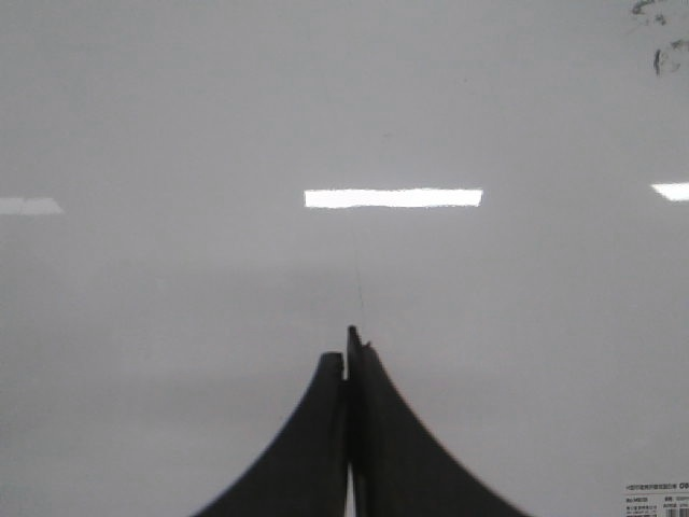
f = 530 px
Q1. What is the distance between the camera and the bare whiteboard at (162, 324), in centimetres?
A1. 30.9 cm.

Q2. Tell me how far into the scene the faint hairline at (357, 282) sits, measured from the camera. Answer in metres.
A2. 0.298 m.

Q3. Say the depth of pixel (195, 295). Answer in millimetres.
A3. 307 mm.

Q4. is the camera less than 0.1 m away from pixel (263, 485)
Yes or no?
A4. Yes.

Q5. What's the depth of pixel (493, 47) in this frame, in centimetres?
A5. 31.3 cm.

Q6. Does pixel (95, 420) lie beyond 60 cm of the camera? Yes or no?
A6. No.

